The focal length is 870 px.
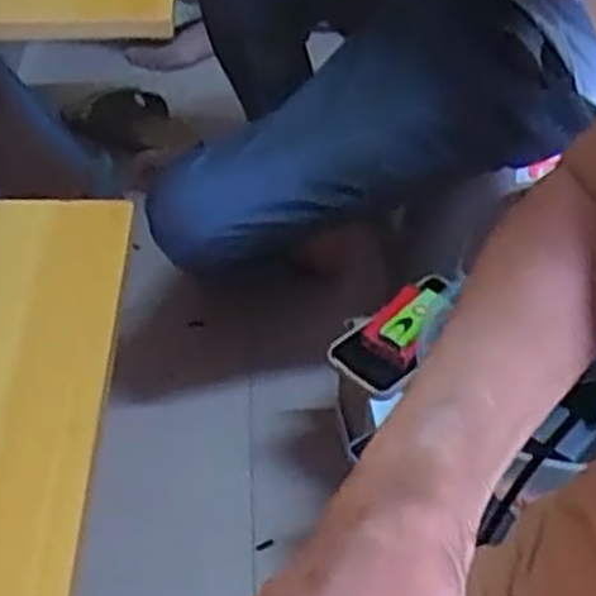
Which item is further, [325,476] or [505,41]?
[325,476]

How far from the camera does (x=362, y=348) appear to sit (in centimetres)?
82.7

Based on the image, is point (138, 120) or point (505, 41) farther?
point (138, 120)

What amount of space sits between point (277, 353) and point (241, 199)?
1.372ft

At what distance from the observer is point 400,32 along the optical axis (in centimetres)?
80.2

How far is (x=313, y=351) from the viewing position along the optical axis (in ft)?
3.858

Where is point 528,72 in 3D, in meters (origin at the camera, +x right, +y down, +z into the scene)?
(0.211, -0.206, 0.835)

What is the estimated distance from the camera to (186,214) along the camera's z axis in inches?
30.62

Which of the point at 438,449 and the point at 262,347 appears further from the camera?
the point at 262,347

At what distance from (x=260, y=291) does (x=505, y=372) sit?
2.716 feet

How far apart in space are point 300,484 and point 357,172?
336mm

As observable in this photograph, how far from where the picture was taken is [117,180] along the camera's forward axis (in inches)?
49.20

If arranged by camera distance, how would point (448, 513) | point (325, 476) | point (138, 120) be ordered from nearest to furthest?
point (448, 513), point (325, 476), point (138, 120)

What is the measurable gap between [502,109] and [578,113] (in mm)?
90

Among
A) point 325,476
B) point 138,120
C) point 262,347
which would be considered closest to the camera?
point 325,476

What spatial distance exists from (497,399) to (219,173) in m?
0.532

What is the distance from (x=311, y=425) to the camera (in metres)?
0.962

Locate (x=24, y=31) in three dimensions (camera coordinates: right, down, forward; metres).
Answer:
(-0.204, -0.197, 0.651)

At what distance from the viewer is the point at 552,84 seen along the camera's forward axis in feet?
2.777

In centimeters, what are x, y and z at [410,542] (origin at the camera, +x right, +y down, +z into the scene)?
(3.0, 6.5, 22.7)

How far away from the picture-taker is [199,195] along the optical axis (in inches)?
30.70

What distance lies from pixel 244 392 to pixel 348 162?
0.326 m

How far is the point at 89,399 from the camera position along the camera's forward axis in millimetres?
394
